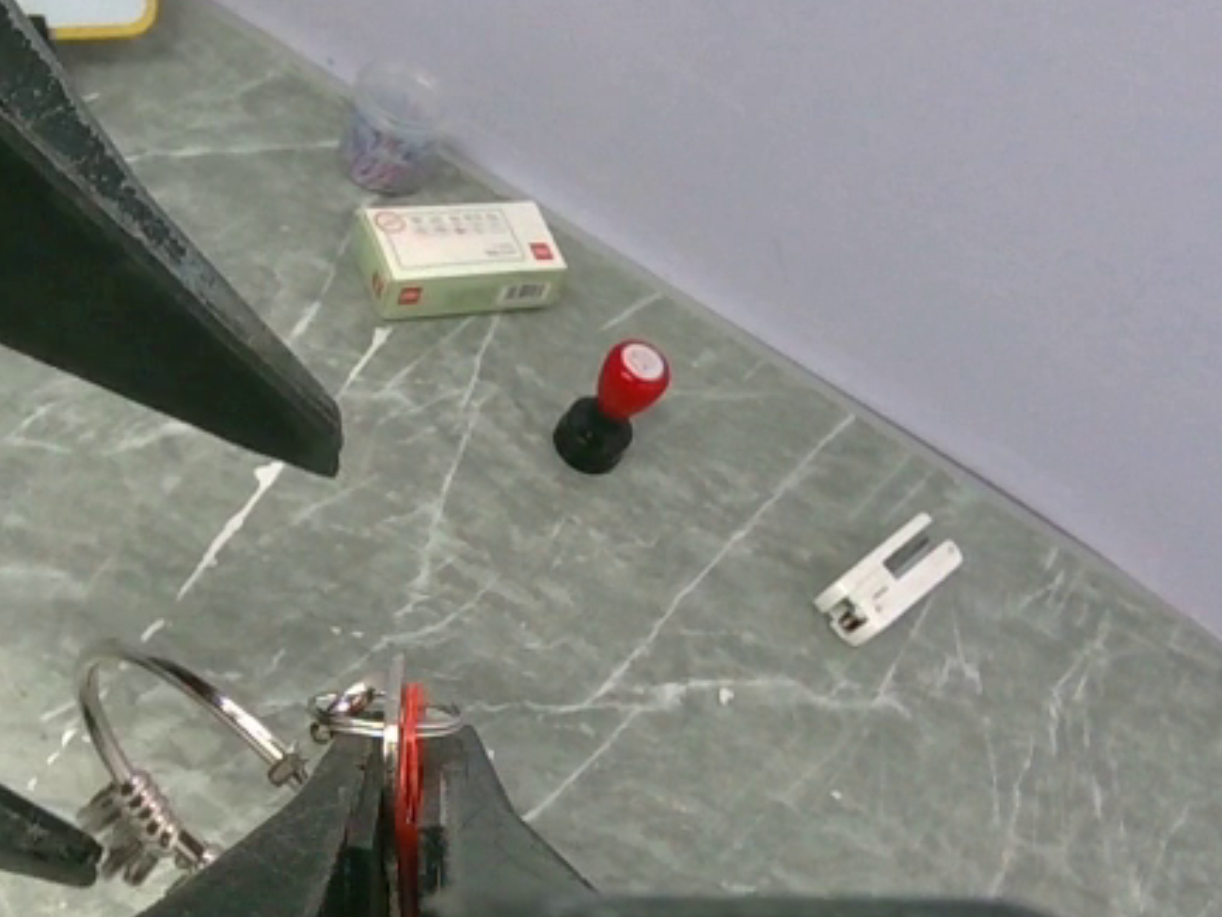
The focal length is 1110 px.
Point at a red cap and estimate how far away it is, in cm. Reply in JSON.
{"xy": [639, 373], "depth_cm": 56.9}
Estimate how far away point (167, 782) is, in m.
0.468
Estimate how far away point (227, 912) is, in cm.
8.2
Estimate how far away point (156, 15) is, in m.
0.652
